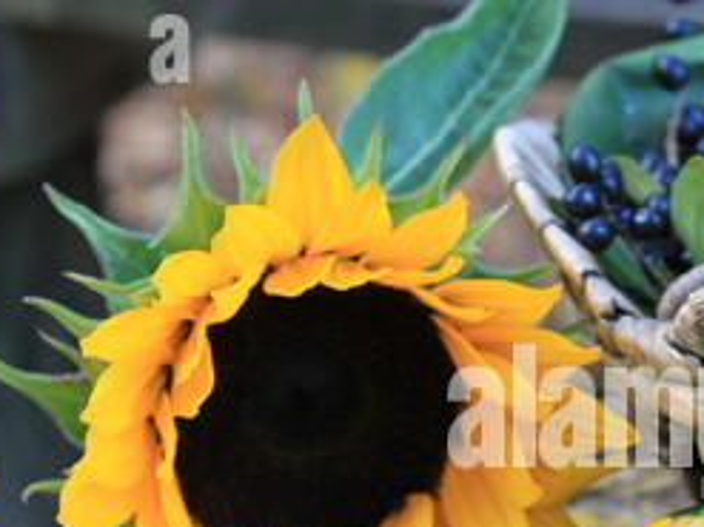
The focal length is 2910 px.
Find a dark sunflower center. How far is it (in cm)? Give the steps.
Location: (317, 417)
Endpoints: (198, 522), (428, 320)
Size in pixels = √((428 − 198)² + (522 − 320)²) = 306 px
Real size ≈ 7.9 cm
Depth = focal length × real size / size in pixels = 2910 × 7.9 / 306 = 75.1 cm
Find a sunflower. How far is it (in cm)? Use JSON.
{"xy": [312, 437], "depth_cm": 74.7}
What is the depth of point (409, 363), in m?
0.754
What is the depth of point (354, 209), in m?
0.712
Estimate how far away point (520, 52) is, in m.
0.842
